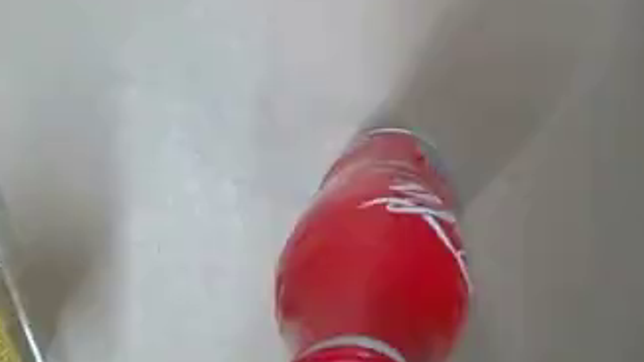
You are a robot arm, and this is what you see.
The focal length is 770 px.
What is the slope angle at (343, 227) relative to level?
75 deg.
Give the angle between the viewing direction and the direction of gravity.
16 deg.
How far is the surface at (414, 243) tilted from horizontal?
70 deg.
